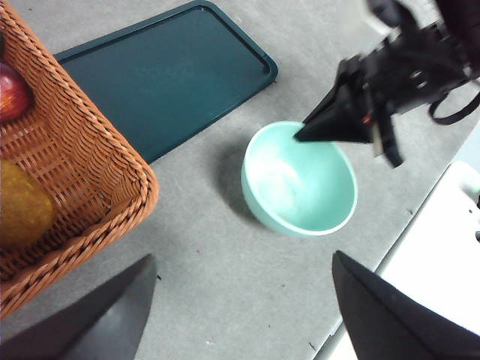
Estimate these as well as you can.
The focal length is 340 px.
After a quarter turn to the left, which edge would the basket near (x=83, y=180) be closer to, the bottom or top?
bottom
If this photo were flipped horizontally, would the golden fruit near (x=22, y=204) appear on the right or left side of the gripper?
right
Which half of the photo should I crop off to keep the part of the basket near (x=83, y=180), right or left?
right
